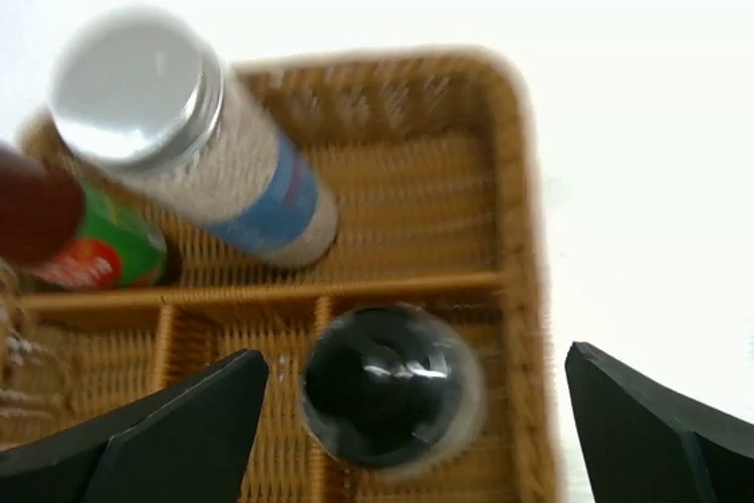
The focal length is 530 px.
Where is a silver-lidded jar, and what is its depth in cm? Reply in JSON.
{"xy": [148, 104], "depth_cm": 17.7}
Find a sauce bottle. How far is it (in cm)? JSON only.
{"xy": [70, 237], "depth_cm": 24.6}
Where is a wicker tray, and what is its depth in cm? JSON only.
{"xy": [413, 140], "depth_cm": 32.3}
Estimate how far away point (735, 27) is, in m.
0.325
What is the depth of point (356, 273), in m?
0.312
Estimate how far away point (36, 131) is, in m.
0.305
